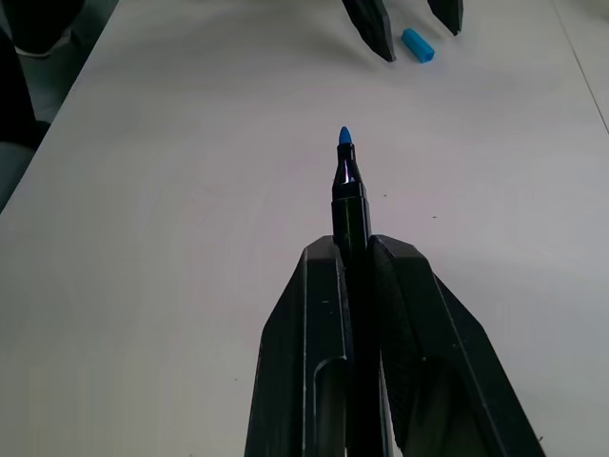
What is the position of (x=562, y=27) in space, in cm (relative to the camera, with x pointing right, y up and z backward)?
(25.9, 19.8, -36.5)

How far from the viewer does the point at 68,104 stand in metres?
0.272

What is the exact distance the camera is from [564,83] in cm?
32.0

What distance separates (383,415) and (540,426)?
156 millimetres

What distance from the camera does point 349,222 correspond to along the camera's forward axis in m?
0.094

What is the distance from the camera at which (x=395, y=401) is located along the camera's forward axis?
66 mm

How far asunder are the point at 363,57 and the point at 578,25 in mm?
236

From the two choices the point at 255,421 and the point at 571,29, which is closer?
the point at 255,421

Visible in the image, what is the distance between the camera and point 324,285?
0.232 feet

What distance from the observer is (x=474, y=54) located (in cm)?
32.5

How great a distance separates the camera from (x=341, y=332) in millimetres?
59

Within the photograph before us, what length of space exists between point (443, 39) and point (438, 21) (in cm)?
2.8

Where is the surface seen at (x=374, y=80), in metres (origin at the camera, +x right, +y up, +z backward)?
(0.059, 0.116, -0.294)

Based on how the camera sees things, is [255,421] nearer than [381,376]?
Yes

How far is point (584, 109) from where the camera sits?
304 millimetres

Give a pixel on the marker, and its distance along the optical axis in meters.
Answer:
[346, 182], 0.100 meters

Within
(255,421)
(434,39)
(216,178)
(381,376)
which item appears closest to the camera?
(255,421)

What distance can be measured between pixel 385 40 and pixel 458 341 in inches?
10.82
